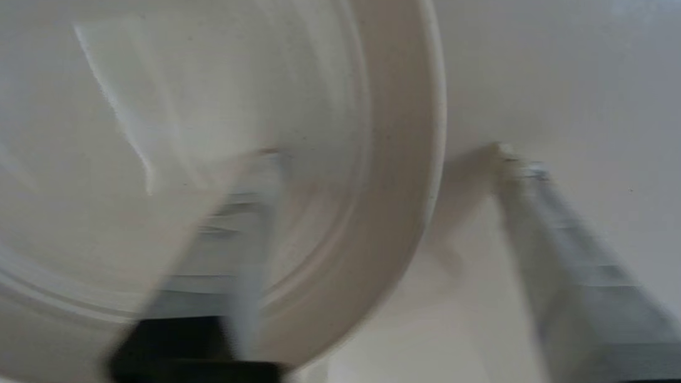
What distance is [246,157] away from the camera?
0.567ft

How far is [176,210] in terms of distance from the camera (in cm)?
18.6

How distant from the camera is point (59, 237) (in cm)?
18.4

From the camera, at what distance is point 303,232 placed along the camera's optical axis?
174 millimetres

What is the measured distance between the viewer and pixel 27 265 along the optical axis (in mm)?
180

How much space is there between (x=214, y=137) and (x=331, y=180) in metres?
0.054

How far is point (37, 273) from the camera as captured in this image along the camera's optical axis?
181 mm

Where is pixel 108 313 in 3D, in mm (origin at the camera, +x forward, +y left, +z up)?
(186, 104, -55)

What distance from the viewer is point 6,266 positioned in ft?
0.577

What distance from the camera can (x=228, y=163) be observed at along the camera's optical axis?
17.6 centimetres

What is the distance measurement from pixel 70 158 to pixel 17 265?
5.1cm

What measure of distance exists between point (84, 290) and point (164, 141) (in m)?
0.078

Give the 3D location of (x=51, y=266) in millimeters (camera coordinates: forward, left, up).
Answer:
(184, 128, -33)

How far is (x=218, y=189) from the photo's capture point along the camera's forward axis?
0.594 feet

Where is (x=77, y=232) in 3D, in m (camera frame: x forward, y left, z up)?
(0.185, 0.118, -0.018)

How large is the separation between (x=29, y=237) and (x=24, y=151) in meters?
0.038

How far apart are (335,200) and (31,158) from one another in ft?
0.431
